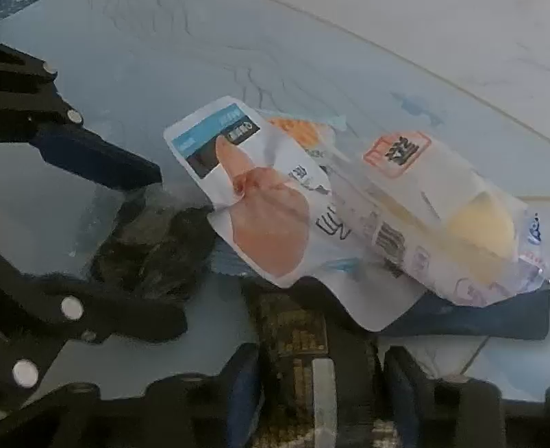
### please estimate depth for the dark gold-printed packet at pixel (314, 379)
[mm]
132

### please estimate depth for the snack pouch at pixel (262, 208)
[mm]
184

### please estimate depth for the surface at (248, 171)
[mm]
191

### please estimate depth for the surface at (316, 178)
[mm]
198

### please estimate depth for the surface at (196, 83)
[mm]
285

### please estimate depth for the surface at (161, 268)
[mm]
182

